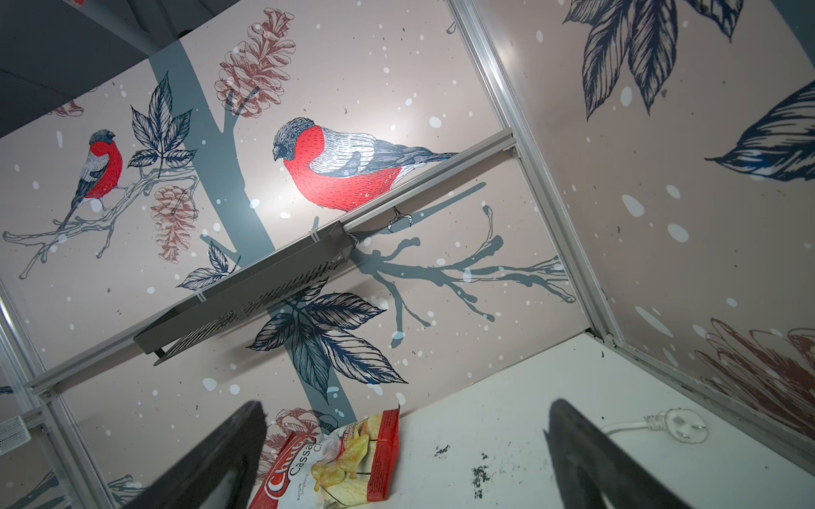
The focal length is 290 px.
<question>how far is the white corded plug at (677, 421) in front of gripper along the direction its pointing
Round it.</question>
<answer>14 cm from the fingertips.</answer>
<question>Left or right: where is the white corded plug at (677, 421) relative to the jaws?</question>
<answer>It's right for the white corded plug at (677, 421).</answer>
